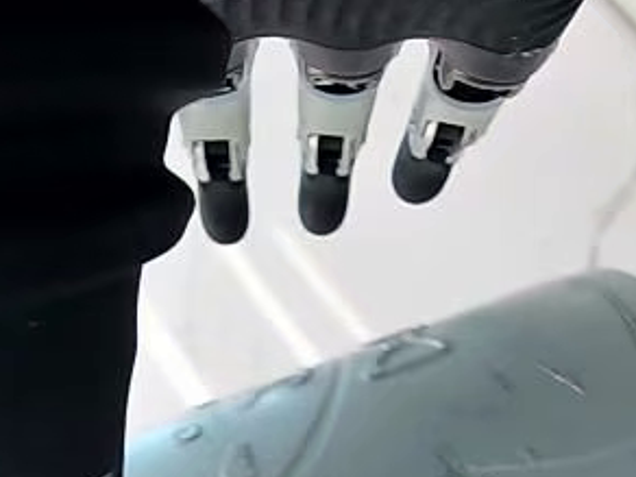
Operator: Let me know the depth of the point at <624, 83>.
Robot: Maybe 67.3 cm.
Operator: What's the 3D distance the point at <600, 310> to the point at <323, 218>?
Robot: 11.8 cm or so.
Operator: Measure how far the point at <240, 11> and the point at <624, 83> are from each other.
Robot: Roughly 65.1 cm.
Operator: What's the camera depth reading for the point at <451, 471>?
Robot: About 9.2 cm.
Operator: Which is farther from the spot the photo was taken from, the point at <600, 310> or the point at <615, 16>?
Robot: That's the point at <615, 16>.
Operator: What's the z-distance of the point at <79, 295> from the camera?
Robot: Roughly 5.5 cm from the viewpoint.
Operator: camera to the point at <323, 218> distance pls
Robot: Looks like 21.3 cm.
